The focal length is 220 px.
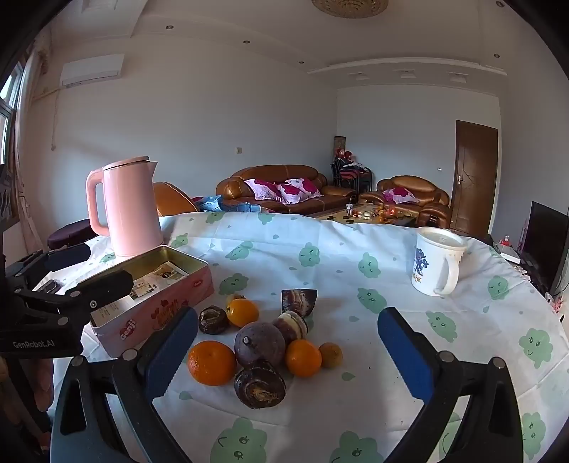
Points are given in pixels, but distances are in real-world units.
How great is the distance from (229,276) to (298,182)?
2.908 metres

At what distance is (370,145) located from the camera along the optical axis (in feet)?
12.695

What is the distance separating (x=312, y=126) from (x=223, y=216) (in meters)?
3.935

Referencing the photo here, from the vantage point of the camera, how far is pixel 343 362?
20.2 cm

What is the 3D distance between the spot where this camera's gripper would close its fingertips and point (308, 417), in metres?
0.113

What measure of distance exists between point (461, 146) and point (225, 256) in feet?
14.176

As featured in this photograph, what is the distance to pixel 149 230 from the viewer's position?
1.409ft

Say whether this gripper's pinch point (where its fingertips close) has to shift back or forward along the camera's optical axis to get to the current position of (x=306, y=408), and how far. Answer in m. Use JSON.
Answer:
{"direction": "forward", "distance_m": 0.025}

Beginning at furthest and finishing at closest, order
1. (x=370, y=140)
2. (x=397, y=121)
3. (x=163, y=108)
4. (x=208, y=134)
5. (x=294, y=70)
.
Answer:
(x=370, y=140)
(x=397, y=121)
(x=294, y=70)
(x=208, y=134)
(x=163, y=108)

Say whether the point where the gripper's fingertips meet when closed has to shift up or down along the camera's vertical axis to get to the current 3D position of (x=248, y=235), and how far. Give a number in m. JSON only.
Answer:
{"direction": "up", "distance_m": 0.059}

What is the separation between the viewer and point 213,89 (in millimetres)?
2249

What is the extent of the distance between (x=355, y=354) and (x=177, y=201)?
143.1 cm

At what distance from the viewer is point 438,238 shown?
31.0 centimetres

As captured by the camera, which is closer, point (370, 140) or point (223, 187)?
point (223, 187)

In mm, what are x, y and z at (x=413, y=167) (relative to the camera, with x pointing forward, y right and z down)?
(3431, 2369, -1454)

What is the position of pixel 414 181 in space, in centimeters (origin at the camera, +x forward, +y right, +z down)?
(321.0, 219.2, -109.8)

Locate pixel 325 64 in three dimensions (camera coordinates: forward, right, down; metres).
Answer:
(2.884, 0.693, -3.242)

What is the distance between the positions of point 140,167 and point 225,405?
1.534 feet

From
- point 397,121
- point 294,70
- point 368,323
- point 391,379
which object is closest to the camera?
point 391,379

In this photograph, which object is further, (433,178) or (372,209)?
(433,178)

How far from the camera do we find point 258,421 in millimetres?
139

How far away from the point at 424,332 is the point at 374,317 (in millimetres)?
76

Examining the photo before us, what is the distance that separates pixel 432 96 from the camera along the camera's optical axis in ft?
8.781

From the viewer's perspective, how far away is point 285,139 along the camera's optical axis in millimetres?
3388

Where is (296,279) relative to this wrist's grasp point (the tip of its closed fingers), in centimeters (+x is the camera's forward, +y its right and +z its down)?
(22.8, 1.4, 2.0)

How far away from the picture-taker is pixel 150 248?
1.432 feet

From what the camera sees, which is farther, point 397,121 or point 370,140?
point 370,140
